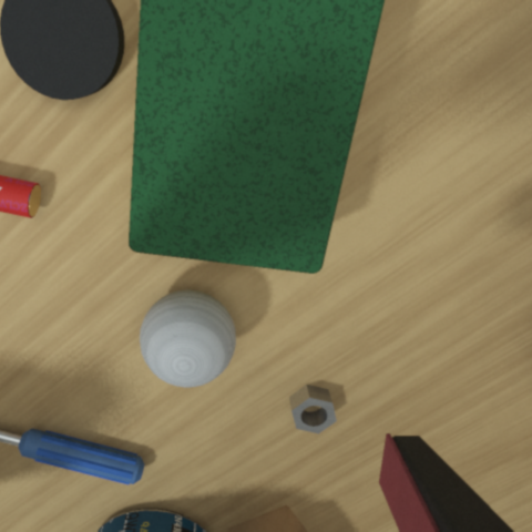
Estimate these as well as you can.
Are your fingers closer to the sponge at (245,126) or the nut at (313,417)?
sponge
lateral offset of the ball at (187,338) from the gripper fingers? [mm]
right by 3
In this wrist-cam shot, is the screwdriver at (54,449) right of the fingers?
No.
